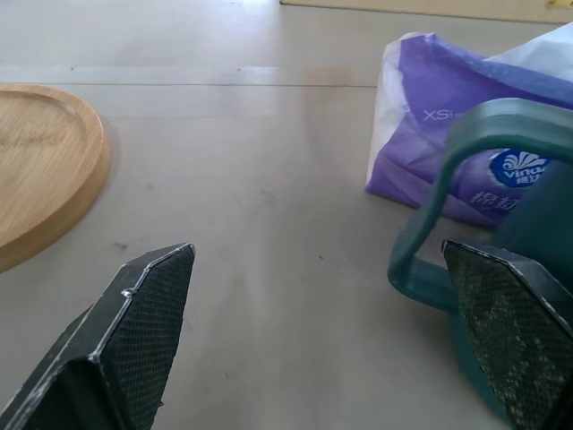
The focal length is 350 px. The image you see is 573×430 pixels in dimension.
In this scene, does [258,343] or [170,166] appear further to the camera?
[170,166]

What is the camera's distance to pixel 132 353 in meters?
0.065

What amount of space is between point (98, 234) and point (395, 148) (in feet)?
0.417

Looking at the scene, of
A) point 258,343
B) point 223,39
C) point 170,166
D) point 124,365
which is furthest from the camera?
point 223,39

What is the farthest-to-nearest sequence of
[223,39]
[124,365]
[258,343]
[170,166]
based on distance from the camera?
[223,39]
[170,166]
[258,343]
[124,365]

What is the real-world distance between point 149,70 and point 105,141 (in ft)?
0.269

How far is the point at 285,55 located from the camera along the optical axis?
0.238 metres

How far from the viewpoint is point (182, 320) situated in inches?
3.53

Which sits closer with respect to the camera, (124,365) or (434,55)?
(124,365)

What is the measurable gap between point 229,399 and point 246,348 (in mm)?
16

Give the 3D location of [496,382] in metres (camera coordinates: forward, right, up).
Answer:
(0.075, 0.046, -0.036)

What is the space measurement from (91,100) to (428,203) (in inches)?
7.57

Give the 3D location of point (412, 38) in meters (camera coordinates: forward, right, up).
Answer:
(0.153, 0.057, 0.077)

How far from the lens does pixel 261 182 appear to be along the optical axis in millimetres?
162

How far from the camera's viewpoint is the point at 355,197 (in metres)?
0.156

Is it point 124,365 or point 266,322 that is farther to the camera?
point 266,322

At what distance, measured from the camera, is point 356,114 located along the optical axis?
0.641 ft

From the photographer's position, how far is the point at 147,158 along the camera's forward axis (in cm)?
17.1

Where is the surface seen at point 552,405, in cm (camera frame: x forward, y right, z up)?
(6.0, 4.7, -3.3)

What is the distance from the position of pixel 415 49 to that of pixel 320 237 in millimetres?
92

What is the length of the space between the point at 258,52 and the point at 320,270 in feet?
0.574

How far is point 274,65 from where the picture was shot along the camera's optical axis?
23.0 centimetres

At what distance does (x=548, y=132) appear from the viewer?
0.078m
